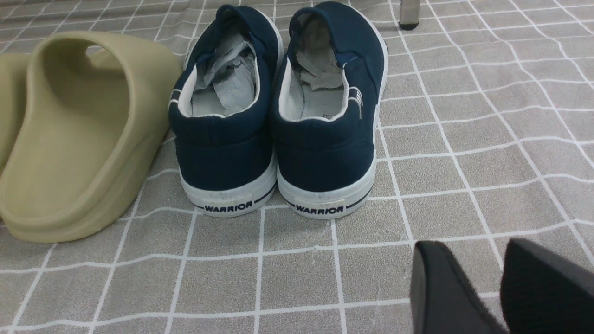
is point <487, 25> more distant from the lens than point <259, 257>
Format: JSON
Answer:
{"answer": true}
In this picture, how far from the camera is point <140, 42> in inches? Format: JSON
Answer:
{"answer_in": 15.1}
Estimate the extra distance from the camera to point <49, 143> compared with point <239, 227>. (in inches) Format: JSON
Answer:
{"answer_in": 1.8}
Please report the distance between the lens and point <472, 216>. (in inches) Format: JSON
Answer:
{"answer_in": 10.9}
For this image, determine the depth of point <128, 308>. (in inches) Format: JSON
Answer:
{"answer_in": 9.8}
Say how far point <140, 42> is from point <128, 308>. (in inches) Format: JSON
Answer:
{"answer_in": 9.6}
